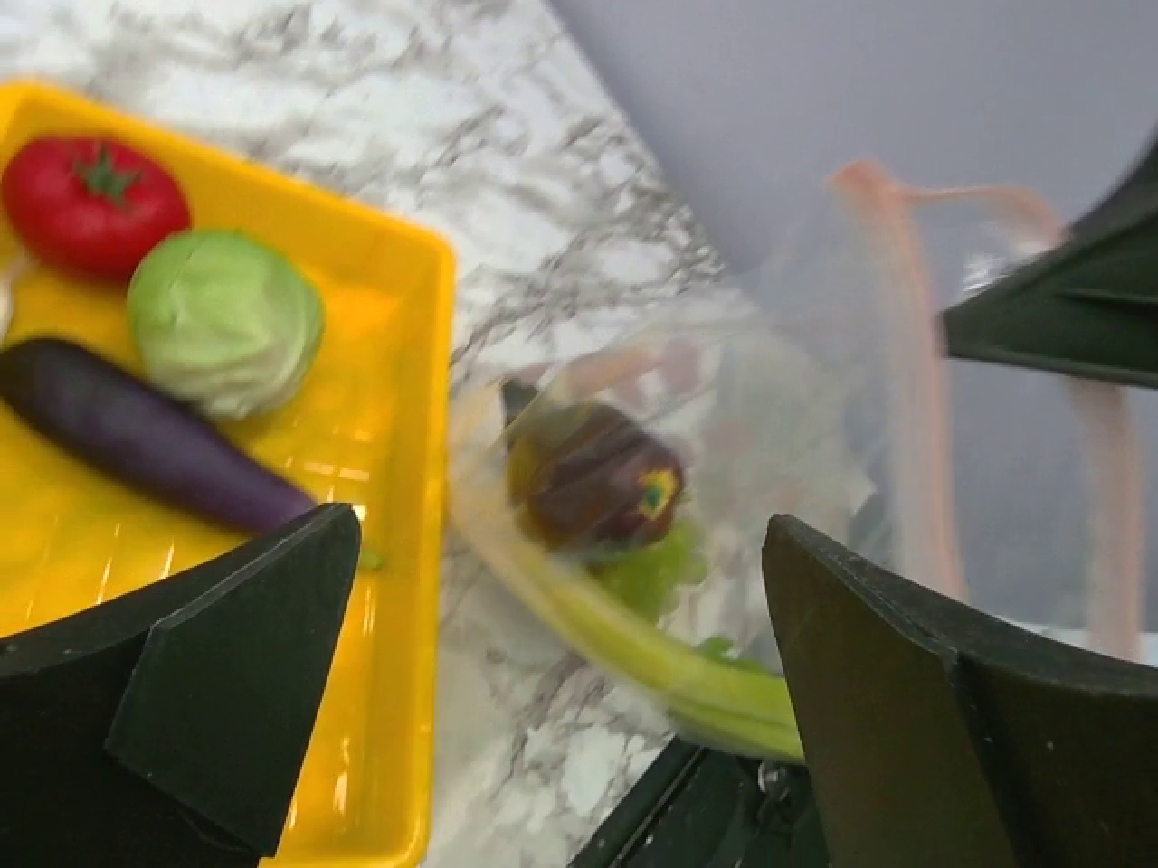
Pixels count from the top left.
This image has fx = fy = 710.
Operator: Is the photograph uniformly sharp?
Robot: No, parts of the image are noticeably blurred, including the clear plastic bag.
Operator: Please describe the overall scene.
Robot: A yellow tray holding vegetables, including a tomato and a cabbage, rests on a marble-patterned surface. Beside it is a transparent plastic bag containing further produce. Dark gripper parts extend into the view from the edges.
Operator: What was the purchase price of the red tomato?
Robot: The purchase price of the tomato cannot be determined from the photograph.
Operator: Camera distance of the object located at (588,474)?
Robot: ~32.4 cm.
